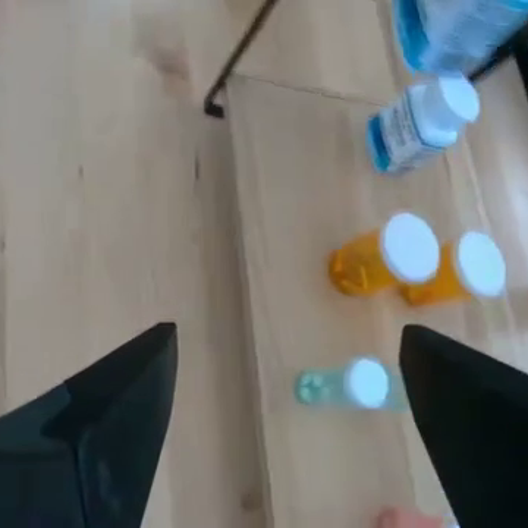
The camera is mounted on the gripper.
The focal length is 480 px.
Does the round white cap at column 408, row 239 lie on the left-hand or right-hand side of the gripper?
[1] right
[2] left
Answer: [1] right
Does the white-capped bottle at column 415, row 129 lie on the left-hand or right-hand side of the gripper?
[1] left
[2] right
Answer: [2] right
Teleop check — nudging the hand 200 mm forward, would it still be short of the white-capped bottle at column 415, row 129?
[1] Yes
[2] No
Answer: [1] Yes
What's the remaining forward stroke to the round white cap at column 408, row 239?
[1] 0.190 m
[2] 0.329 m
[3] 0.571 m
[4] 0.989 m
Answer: [1] 0.190 m
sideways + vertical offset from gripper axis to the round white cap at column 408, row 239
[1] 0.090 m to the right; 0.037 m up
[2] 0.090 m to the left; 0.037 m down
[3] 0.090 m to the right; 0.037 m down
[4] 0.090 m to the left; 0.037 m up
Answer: [3] 0.090 m to the right; 0.037 m down
